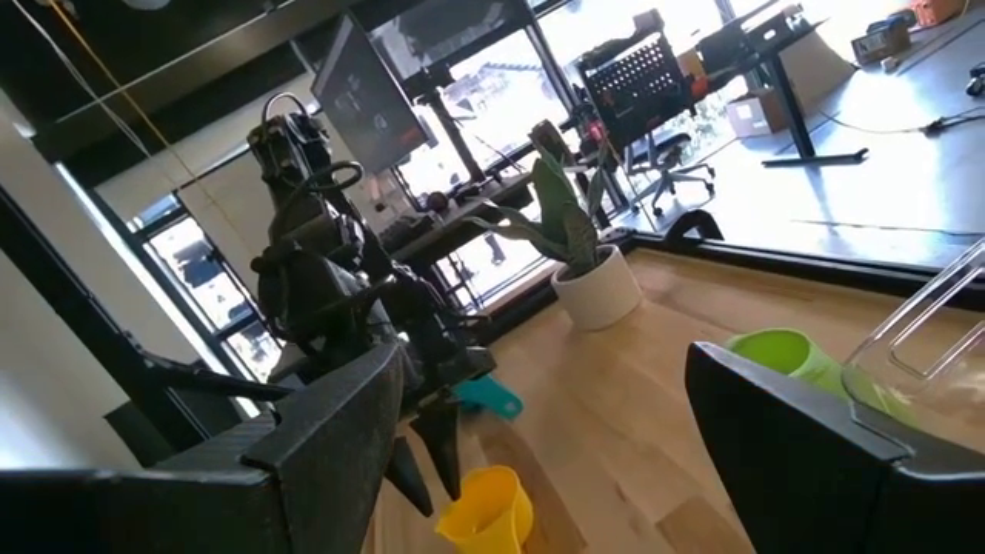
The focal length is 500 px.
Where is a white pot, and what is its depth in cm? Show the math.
Position in the image: (601, 297)
Endpoints: (565, 308), (629, 272)
Size in the image = √((629 - 565)² + (308 - 272)²) = 73 px
Actual size ≈ 9.3 cm
Distance = focal length · actual size / size in the image = 500 · 9.3 / 73 = 63.7 cm
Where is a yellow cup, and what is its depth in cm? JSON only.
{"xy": [487, 522], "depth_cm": 39.5}
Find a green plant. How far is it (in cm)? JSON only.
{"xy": [562, 236], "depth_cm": 60.3}
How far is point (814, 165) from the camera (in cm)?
304.2
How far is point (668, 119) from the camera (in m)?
2.407
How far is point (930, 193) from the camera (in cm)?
213.3
